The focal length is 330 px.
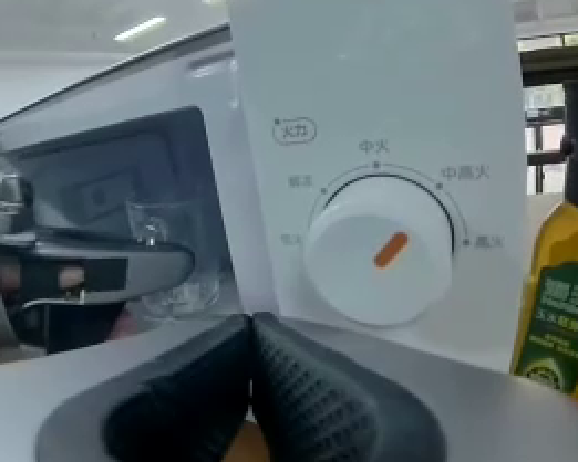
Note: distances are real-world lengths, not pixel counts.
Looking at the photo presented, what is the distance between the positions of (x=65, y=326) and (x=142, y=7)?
618.6 cm

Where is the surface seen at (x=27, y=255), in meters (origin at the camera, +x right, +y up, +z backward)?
(-0.137, -0.020, -0.151)

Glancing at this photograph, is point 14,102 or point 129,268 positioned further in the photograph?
point 14,102

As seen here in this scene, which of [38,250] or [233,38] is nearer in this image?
[233,38]

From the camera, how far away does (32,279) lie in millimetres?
157

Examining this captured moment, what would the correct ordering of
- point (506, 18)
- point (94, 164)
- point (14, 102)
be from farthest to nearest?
point (14, 102) → point (94, 164) → point (506, 18)

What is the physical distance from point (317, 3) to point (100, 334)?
234mm

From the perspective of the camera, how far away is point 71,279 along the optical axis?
0.168 m

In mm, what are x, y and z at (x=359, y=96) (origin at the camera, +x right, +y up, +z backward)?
(20, 35, -84)

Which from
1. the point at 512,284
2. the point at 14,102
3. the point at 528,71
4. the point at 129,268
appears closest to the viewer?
the point at 512,284

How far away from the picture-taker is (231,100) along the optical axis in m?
0.136

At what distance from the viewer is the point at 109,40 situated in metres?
4.742

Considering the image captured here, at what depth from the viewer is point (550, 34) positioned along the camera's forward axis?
4550 millimetres

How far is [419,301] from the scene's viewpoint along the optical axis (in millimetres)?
85

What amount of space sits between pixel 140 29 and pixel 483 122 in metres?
6.396

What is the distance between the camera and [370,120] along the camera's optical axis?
0.281 feet

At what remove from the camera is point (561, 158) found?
26.52 inches

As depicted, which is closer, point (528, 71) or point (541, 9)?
point (528, 71)

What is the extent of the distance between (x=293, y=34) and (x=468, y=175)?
61 millimetres

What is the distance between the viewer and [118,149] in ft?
1.390

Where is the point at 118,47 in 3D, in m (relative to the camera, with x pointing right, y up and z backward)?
(-3.117, 3.253, -4.971)

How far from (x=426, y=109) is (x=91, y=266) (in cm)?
17.9

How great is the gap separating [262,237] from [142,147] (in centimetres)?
37.9
